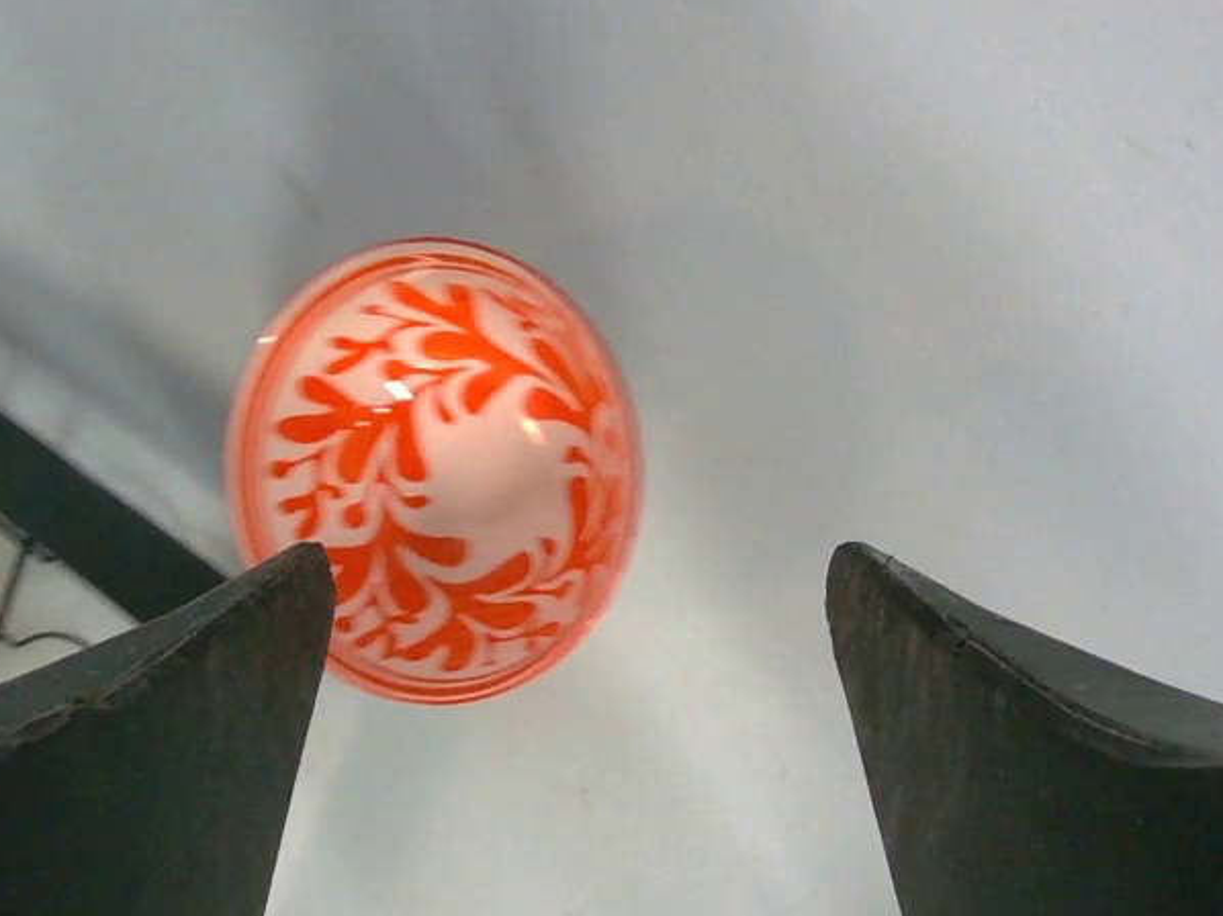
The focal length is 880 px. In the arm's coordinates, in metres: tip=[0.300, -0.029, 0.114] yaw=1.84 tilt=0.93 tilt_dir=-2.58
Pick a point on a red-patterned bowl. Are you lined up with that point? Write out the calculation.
Red-patterned bowl: at (430, 452)
Where the gripper would land if lowered vertically: (718, 518)
Error right in the image ≈ -0.058 m
Error up in the image ≈ 0.020 m
Image right, in the arm's axes = (cos(yaw), sin(yaw)) = (cos(1.84), sin(1.84)) = (-0.266, 0.964)
Image up, in the arm's axes = (-sin(yaw), cos(yaw)) = (-0.964, -0.266)
Move = error right × image right + error up × image up = -0.058 × (-0.266, 0.964) + 0.020 × (-0.964, -0.266) = (-0.004, -0.061) m
Target = tip + move = (0.300, -0.029) + (-0.004, -0.061) = (0.296, -0.090) m
Length of the move = √((-0.004)² + (-0.061)²) = 0.061 m
Lined up (within 0.02 m)? 0.061 ≥ 0.02, so no
